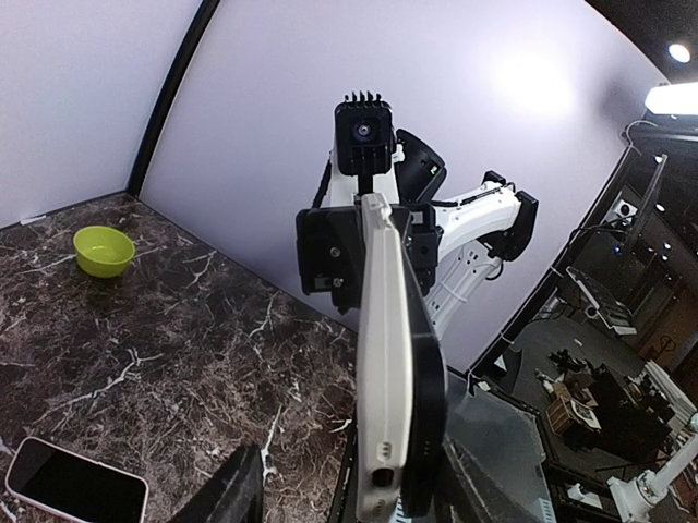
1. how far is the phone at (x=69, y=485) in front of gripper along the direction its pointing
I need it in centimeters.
Roughly 8 centimeters ahead of the tips.
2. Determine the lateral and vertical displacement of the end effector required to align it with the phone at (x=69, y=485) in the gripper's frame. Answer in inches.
Move 11 inches left and 9 inches down.
